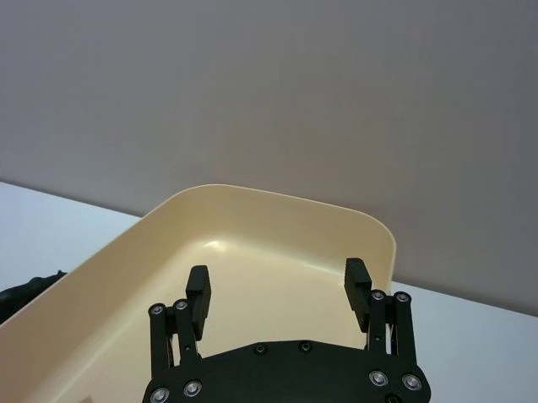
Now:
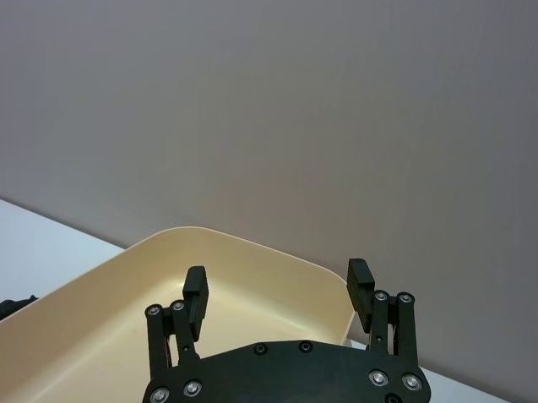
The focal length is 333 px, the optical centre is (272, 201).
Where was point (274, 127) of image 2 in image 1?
[292, 64]
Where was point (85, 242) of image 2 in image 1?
[98, 215]
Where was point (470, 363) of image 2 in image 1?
[507, 288]
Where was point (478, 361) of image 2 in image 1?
[516, 285]
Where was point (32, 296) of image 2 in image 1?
[59, 272]
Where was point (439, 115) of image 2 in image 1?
[480, 26]
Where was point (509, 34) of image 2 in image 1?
out of view
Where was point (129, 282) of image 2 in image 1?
[155, 247]
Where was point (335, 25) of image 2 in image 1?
out of view
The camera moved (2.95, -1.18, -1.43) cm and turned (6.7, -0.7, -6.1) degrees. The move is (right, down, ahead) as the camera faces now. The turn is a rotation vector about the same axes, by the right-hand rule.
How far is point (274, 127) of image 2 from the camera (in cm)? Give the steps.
Same point in image 1: (292, 64)
Lens distortion: small
Corrected for the turn = (292, 64) rotated by (-6.7, 0.7, 6.1) degrees = (307, 110)
Disparity in x = 307 - 274 = 33 px
Pixels from centre = 307 - 272 = 35 px
Depth = (focal length * move right - pixels from centre * move ahead) / disparity = (333 * 2.95 - 35 * (-1.43)) / 33 = (982.35 - (-50.05)) / 33 = 1032.4 / 33 = 31.3 cm
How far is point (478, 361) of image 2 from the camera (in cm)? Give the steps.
Same point in image 1: (516, 285)
Lens distortion: small
Corrected for the turn = (516, 285) rotated by (-6.7, 0.7, 6.1) degrees = (520, 356)
Disparity in x = 520 - 478 = 42 px
Pixels from centre = 520 - 272 = 248 px
Depth = (focal length * move right - pixels from centre * move ahead) / disparity = (333 * 2.95 - 248 * (-1.43)) / 42 = (982.35 - (-354.64)) / 42 = 1336.99 / 42 = 31.8 cm
